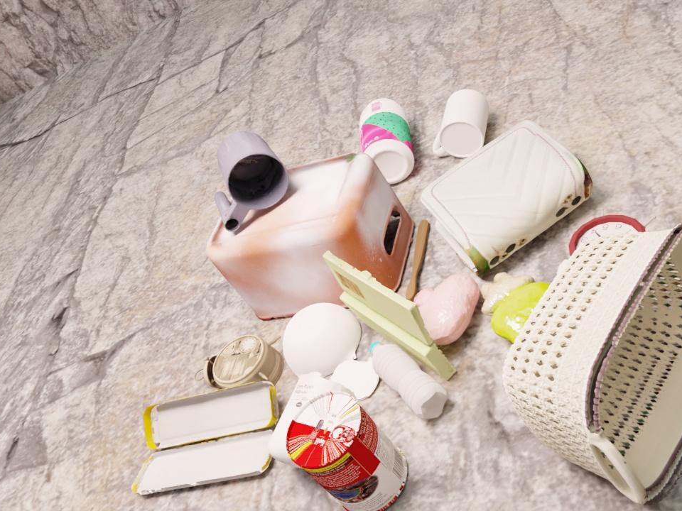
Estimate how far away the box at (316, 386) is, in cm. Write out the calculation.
Opposite edges: (272, 456), (371, 360)
Actual size ≈ 16.7 cm
Apparent size = √((371 - 272)² + (456 - 360)²) = 138 px
Focal length ≈ 650 px
Distance from the camera = focal length · actual size / apparent size = 650 · 16.7 / 138 = 78.7 cm
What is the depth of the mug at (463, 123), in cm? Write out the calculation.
Opposite edges: (476, 90), (454, 157)
Actual size ≈ 11.8 cm
Apparent size = √((476 - 454)² + (157 - 90)²) = 71 px
Distance from the camera = focal length · actual size / apparent size = 650 · 11.8 / 71 = 108.0 cm
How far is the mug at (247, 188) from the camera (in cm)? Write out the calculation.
Opposite edges: (235, 132), (235, 231)
Actual size ≈ 14.1 cm
Apparent size = 231 - 132 = 99 px
Distance from the camera = focal length · actual size / apparent size = 650 · 14.1 / 99 = 92.6 cm
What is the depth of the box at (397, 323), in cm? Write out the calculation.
Opposite edges: (323, 254), (452, 376)
Actual size ≈ 21.9 cm
Apparent size = √((452 - 323)² + (376 - 254)²) = 178 px
Distance from the camera = focal length · actual size / apparent size = 650 · 21.9 / 178 = 80.0 cm
